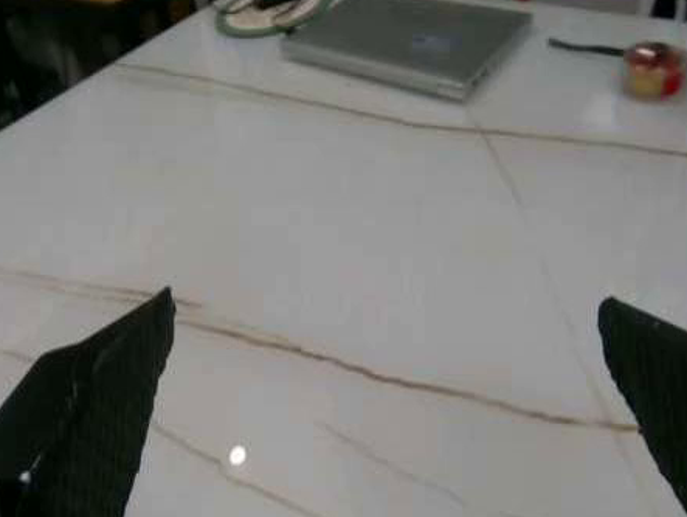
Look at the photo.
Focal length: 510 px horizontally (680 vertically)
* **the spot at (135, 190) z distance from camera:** 59 cm.
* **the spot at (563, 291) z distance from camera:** 39 cm.
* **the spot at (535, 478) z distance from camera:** 30 cm.
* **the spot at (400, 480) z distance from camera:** 31 cm.
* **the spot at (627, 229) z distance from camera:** 42 cm.
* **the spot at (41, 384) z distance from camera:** 8 cm.
